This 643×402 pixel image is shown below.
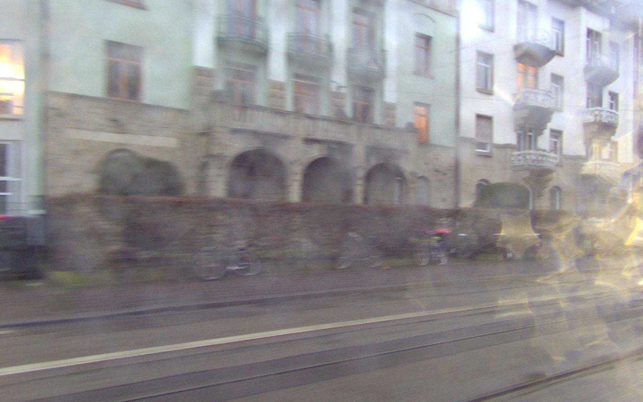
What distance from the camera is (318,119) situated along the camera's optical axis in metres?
17.7

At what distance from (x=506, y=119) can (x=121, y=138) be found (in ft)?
72.0

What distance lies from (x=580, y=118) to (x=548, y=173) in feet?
22.1

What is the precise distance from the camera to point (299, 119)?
1725 centimetres

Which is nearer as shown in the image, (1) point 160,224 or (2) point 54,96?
(1) point 160,224

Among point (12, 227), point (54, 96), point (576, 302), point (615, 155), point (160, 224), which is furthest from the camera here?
point (615, 155)

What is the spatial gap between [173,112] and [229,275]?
8179mm

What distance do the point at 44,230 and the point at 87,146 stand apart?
6.35 m

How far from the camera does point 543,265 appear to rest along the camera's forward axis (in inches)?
590

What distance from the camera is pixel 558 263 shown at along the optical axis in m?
16.1

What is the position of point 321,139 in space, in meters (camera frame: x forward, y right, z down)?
(17.68, -0.02, -2.28)

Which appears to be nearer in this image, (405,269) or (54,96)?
(405,269)

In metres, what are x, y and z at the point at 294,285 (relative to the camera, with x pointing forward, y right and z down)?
(9.58, -0.60, 1.75)

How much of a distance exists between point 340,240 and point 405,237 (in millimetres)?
2880

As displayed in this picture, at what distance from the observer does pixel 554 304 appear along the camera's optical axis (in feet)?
27.6

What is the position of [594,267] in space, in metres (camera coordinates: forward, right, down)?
(16.05, 9.22, 2.17)

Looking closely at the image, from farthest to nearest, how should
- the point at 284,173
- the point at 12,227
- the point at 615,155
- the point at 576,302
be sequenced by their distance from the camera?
the point at 615,155
the point at 284,173
the point at 12,227
the point at 576,302

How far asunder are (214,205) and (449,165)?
673 inches

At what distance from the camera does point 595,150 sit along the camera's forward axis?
111 feet

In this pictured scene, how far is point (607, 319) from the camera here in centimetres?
716

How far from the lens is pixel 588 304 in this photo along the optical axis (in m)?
8.58

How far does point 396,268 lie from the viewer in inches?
525

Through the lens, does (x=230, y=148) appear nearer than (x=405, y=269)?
No
